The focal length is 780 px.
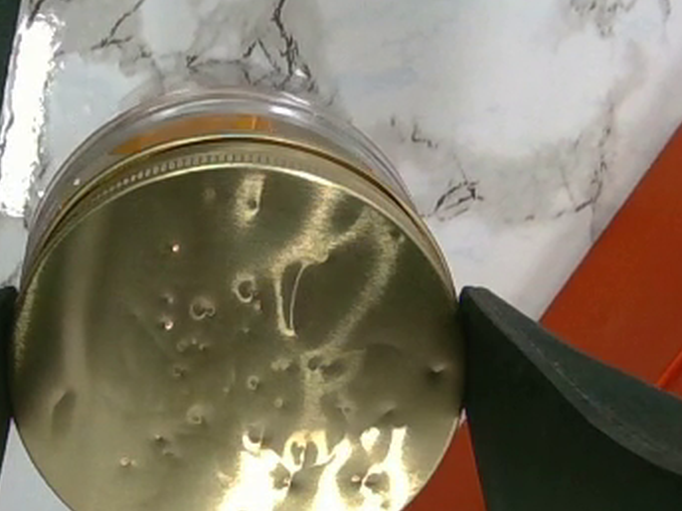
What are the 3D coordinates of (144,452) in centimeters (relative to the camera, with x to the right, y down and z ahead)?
(-3.4, 3.4, 13.4)

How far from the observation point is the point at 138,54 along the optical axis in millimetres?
191

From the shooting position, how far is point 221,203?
0.122 metres

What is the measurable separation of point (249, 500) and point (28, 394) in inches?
1.67

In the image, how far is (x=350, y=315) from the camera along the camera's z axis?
131 millimetres

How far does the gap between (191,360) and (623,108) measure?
0.466 feet

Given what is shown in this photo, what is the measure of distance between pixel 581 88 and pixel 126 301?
0.456 ft

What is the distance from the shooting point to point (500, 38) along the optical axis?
0.662 ft

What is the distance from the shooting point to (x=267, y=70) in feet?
0.647

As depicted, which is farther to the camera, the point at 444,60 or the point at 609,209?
the point at 609,209

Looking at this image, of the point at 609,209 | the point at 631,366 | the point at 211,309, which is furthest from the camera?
the point at 609,209

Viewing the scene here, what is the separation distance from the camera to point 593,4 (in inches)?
7.95

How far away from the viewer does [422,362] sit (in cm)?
13.6

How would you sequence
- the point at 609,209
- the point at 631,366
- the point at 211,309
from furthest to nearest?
the point at 609,209, the point at 631,366, the point at 211,309

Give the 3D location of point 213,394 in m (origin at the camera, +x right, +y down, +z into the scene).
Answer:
(-0.022, 0.023, 0.132)

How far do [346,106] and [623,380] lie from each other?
121mm

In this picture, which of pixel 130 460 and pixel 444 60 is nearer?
pixel 130 460

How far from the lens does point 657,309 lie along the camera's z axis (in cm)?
19.2

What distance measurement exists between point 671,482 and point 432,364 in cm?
6.5

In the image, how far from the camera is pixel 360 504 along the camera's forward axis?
14.2 centimetres

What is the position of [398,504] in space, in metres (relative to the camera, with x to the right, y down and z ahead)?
(0.010, 0.044, 0.143)

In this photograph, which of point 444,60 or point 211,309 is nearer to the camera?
point 211,309
